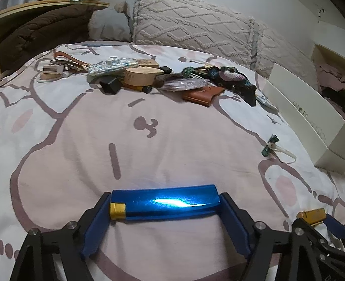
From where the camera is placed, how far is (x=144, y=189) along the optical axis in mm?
103

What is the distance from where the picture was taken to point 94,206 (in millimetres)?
81

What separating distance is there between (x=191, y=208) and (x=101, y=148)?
9.5 centimetres

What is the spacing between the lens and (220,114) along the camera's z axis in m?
0.219

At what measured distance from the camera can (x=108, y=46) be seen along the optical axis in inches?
18.04

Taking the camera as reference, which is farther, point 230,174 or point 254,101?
point 254,101

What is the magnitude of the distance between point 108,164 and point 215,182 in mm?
94

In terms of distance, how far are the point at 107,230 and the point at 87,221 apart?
1.8 centimetres

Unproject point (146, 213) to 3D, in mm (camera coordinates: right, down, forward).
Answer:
(-17, 47, 88)

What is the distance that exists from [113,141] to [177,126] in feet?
0.248

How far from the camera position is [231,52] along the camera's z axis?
676 mm

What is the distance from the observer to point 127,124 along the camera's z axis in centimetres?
16.4

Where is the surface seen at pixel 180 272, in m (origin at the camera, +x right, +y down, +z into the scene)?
(0.006, 0.078, 0.064)

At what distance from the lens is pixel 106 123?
0.156 m

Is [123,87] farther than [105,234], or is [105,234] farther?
[123,87]

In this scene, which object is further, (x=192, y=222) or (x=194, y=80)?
(x=194, y=80)

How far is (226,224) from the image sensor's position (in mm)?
88

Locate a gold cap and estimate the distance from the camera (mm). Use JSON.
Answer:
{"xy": [118, 211], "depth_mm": 85}
